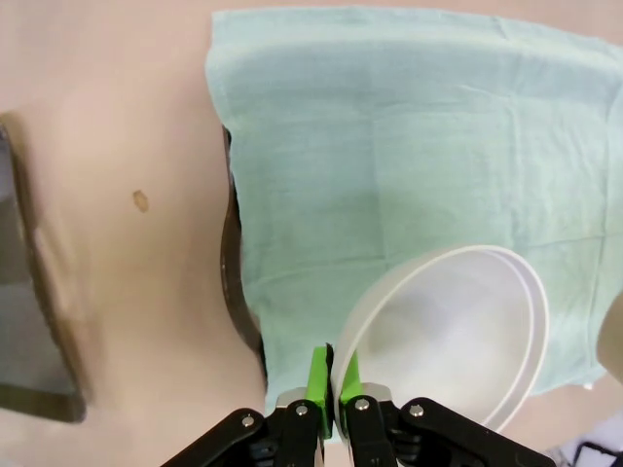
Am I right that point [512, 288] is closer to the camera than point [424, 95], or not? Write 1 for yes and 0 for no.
1
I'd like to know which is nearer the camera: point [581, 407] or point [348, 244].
Point [348, 244]
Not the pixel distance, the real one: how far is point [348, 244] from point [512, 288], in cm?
11.1cm
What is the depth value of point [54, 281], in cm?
22.2cm
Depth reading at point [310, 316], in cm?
24.4cm
